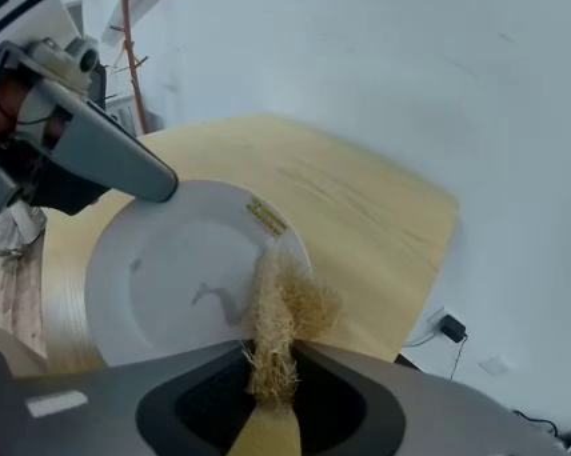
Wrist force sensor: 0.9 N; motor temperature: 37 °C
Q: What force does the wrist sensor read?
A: 0.9 N
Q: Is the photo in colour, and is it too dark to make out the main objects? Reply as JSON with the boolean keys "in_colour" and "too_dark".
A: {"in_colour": true, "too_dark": false}
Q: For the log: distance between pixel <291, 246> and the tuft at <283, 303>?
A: Best guess: 43 mm.
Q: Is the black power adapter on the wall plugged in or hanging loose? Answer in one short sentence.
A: The black power adapter is plugged in at the wall.
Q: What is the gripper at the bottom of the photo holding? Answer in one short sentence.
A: It is holding a straw-coloured, fibrous scrubber.
